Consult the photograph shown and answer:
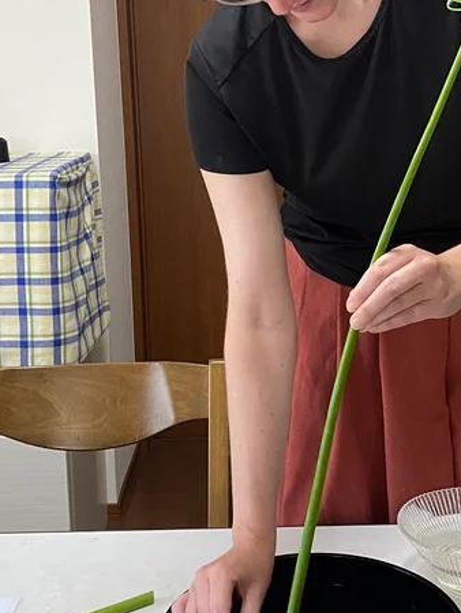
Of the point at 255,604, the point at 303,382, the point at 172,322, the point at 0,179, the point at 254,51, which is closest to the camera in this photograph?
the point at 255,604

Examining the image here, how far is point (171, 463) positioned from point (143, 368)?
74.5 inches

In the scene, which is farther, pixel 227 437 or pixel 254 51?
pixel 227 437

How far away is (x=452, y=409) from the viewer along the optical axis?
126 cm

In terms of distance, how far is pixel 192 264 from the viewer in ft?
11.0

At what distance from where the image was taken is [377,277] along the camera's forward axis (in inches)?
29.8

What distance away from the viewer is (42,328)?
7.80 feet

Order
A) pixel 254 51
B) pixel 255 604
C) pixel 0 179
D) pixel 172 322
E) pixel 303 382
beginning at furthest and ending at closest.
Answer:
1. pixel 172 322
2. pixel 0 179
3. pixel 303 382
4. pixel 254 51
5. pixel 255 604

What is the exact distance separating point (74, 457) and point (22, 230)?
0.55 meters

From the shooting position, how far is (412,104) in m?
1.10

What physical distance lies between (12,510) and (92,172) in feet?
2.88

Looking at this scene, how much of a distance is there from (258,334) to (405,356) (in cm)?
21

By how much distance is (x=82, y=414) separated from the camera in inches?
57.5

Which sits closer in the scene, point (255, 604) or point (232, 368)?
point (255, 604)

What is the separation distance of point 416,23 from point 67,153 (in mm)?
1813

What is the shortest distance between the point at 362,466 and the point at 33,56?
1869 millimetres

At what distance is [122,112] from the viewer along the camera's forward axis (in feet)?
10.5

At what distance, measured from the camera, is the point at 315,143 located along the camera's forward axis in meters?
1.15

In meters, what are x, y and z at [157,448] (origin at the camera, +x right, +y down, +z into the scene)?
(-0.24, 0.46, 3.44)

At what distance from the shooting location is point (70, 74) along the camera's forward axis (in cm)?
278

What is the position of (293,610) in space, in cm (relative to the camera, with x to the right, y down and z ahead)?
(5, 24, 82)

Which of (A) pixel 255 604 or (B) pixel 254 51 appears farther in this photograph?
(B) pixel 254 51

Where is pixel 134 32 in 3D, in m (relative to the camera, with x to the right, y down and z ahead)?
(-0.30, -0.86, 3.20)
